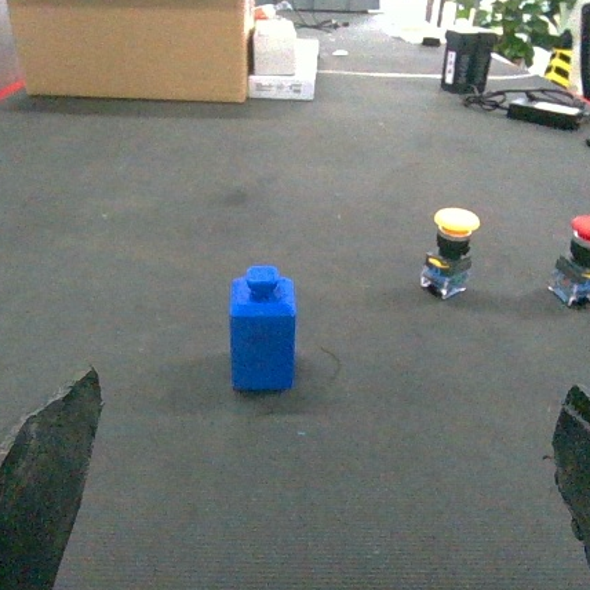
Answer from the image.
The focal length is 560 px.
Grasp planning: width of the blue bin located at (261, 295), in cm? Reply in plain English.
I'd estimate 4.4 centimeters.
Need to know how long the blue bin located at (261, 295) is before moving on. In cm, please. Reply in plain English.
Maybe 9.3 centimeters.
